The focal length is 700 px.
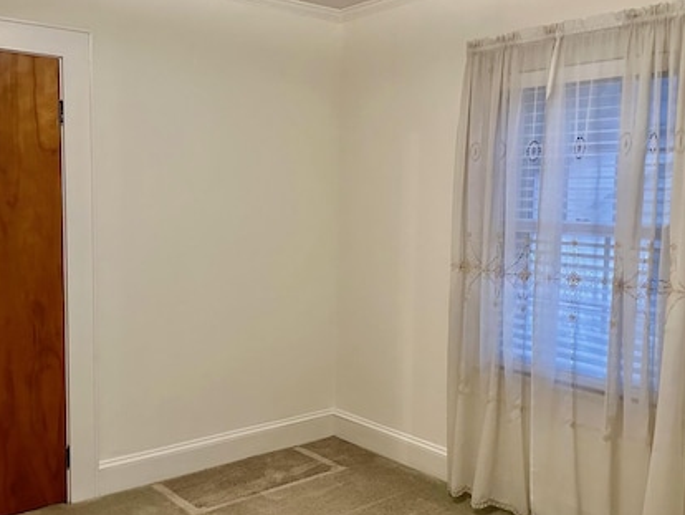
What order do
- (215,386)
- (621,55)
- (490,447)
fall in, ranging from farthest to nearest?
(215,386) > (490,447) > (621,55)

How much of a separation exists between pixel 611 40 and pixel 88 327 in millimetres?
2683

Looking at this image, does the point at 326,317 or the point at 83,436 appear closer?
the point at 83,436

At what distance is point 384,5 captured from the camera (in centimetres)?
397

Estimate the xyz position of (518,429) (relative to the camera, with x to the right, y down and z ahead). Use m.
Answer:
(0.82, 0.80, 3.23)

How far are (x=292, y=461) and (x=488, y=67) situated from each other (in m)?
2.39

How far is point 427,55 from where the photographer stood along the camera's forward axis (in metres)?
3.75

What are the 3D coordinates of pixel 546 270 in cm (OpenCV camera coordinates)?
(90, 6, 305)

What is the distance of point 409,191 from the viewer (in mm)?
3882

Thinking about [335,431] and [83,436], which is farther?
[335,431]

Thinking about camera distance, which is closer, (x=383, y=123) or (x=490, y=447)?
(x=490, y=447)

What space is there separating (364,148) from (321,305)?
1001mm

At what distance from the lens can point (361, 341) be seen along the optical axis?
4255 mm

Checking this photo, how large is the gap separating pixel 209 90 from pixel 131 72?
43 centimetres

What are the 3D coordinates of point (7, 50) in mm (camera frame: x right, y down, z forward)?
(-1474, -910, 3121)

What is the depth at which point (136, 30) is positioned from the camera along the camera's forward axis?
351 centimetres

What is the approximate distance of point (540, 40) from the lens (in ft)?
10.1

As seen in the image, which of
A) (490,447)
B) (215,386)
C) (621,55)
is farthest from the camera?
(215,386)

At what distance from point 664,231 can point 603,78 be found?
0.69 m

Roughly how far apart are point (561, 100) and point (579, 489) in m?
1.68

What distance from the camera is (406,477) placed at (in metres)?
3.76

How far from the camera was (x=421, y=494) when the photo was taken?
3549 millimetres

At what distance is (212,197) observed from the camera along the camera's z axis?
3821mm
